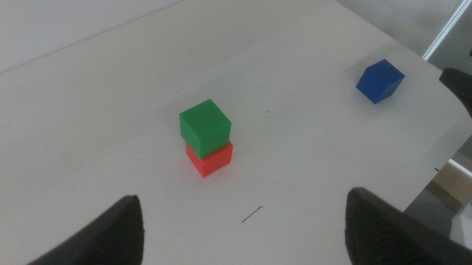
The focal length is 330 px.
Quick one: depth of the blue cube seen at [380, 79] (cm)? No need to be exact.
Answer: ~60 cm.
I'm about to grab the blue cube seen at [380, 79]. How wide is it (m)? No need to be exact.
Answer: ~0.07 m.
